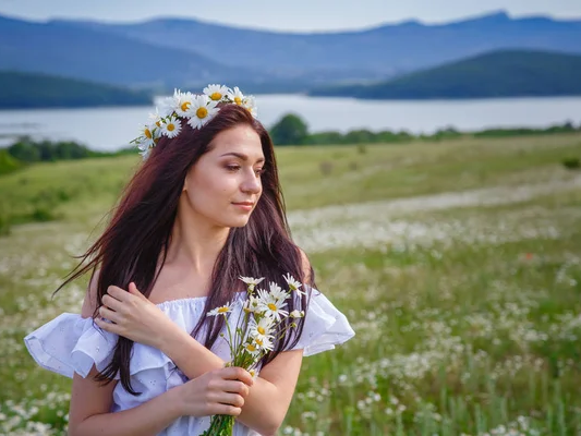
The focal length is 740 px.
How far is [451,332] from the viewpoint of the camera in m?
7.90

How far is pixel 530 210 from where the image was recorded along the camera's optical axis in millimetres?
16355

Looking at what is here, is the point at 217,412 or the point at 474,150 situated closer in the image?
the point at 217,412

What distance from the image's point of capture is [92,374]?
293cm

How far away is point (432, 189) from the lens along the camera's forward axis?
82.7 feet

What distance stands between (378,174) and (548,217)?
14876 millimetres

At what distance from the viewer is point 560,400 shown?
18.1ft

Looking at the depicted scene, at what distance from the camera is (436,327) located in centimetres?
793

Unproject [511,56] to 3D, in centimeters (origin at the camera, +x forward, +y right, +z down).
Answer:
(5467, 1649, -1206)

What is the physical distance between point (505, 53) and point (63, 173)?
130ft

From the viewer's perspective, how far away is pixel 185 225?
308 cm

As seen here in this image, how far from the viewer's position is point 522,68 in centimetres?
4824

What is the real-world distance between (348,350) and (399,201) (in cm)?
1629

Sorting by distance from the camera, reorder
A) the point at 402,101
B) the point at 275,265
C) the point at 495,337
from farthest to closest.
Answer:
the point at 402,101
the point at 495,337
the point at 275,265

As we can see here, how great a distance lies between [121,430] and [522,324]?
6.09 metres

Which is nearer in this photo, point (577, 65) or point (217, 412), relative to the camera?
point (217, 412)

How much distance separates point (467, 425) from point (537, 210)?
11.8m

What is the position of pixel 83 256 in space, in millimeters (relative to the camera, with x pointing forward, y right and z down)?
(3158, -888, 166)

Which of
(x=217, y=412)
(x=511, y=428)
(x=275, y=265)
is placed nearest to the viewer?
(x=217, y=412)

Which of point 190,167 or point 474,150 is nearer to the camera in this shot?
point 190,167

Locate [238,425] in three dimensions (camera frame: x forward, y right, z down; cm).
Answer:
(300, -21, 85)

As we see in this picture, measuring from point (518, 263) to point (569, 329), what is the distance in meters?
3.33

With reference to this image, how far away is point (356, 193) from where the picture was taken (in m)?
26.3
